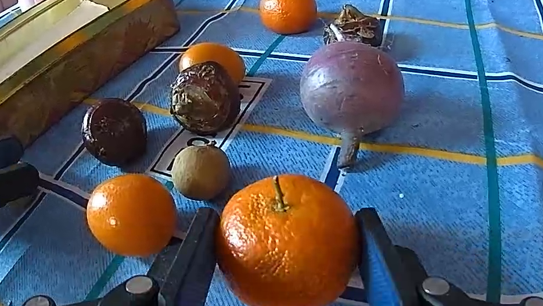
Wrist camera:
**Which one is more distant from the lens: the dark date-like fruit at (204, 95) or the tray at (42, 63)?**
The more distant is the tray.

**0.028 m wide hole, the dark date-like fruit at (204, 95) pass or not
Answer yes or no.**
no

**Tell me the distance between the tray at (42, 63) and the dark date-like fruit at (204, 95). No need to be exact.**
My estimate is 0.14 m.

